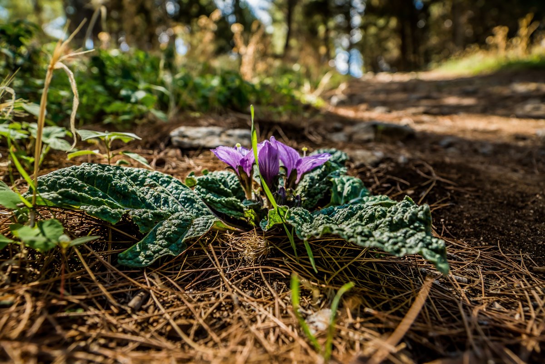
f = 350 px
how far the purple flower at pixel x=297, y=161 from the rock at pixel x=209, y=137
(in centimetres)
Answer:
22.2
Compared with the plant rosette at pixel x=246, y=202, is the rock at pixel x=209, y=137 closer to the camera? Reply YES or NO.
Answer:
NO.
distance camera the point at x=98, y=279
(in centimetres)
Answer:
22.7
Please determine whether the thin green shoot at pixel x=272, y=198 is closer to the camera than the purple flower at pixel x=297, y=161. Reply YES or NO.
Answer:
YES.
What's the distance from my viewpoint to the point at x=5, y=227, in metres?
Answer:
0.245
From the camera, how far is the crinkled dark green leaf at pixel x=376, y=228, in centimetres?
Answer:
23.3
